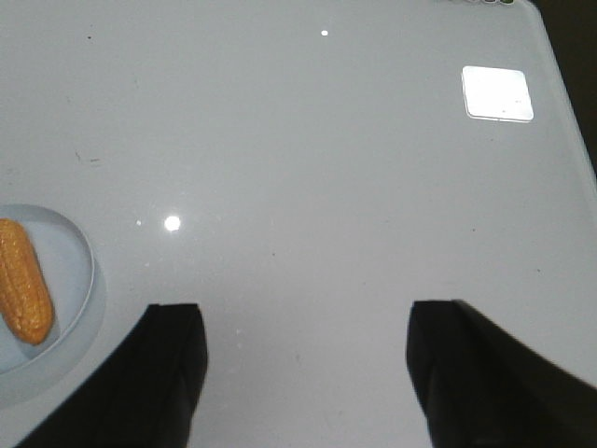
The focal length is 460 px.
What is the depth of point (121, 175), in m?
0.54
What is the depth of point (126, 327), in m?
0.45
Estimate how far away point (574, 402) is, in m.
0.07
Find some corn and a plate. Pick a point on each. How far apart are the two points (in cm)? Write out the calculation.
Corn: at (25, 303), depth ≈ 41.7 cm
Plate: at (62, 249), depth ≈ 48.3 cm
Offset across the image ≈ 4.3 cm
Depth offset = 48.3 - 41.7 = 6.6 cm
Distance = √(offset across the image² + depth offset²) = √(4.3² + 6.6²) = 7.9 cm
